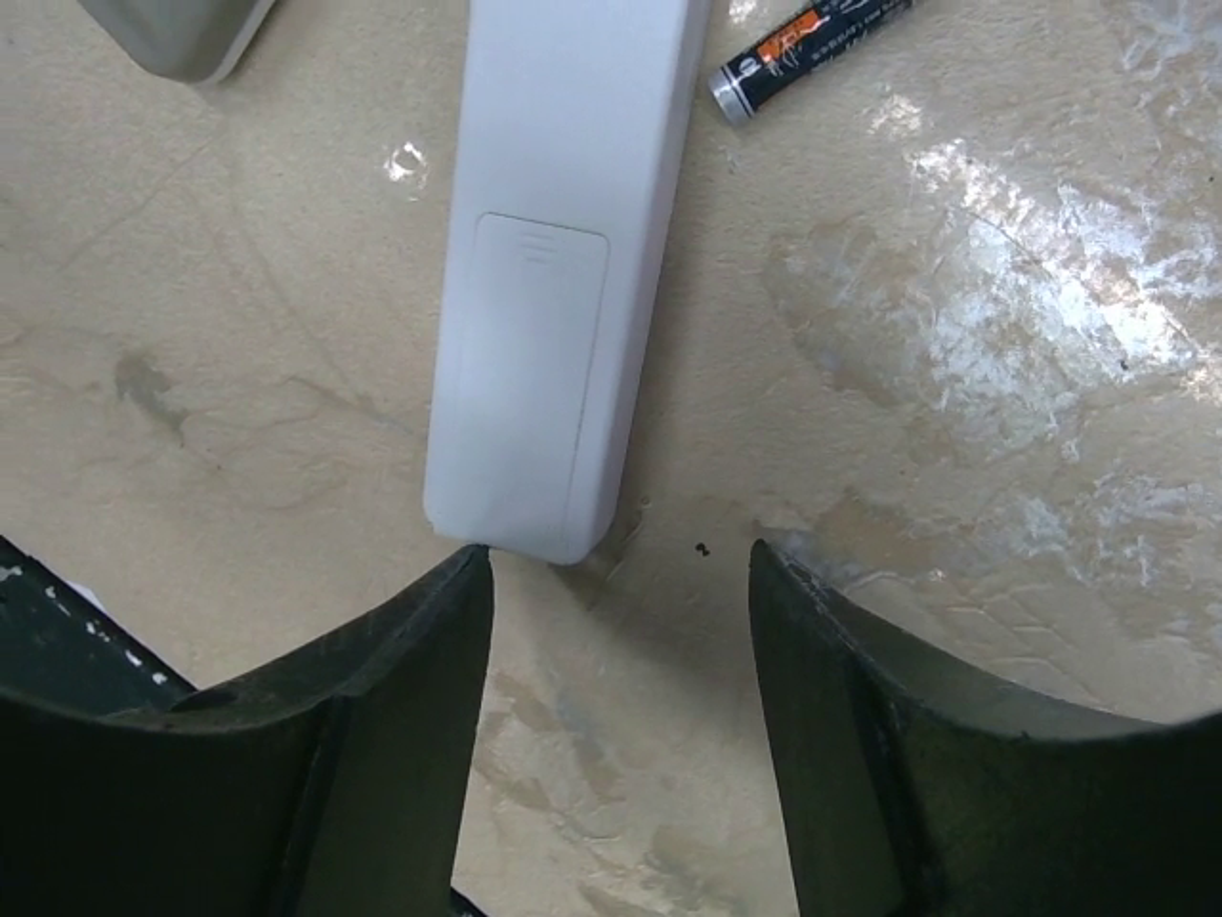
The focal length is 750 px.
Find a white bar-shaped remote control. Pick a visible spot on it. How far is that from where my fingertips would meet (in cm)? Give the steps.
Where the fingertips would meet: pixel (619, 560), depth ≈ 14.9 cm
White bar-shaped remote control: pixel (579, 86), depth ≈ 11.7 cm
Forward = object depth - fingertip depth = 11.7 - 14.9 = -3.2 cm
Right of the fingertips ≈ -0.6 cm
Down from the fingertips ≈ -7.8 cm
Total distance = sqrt(forward^2 + right^2 + down^2) = sqrt((-3.2)^2 + (-0.6)^2 + (-7.8)^2) = 8.5 cm
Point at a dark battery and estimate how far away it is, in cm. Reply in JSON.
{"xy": [739, 96], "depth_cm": 12.5}
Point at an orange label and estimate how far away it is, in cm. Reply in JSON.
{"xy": [787, 37], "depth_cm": 12.0}
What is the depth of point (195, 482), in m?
0.186
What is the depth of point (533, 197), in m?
0.124
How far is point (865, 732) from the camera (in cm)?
7.7
